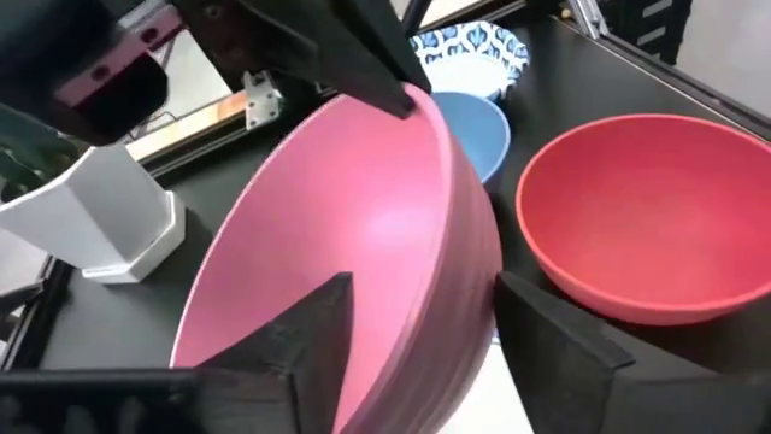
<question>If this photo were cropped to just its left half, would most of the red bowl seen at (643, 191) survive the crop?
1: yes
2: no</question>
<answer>2</answer>
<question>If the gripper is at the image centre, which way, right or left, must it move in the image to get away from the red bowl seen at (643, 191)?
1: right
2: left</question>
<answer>2</answer>
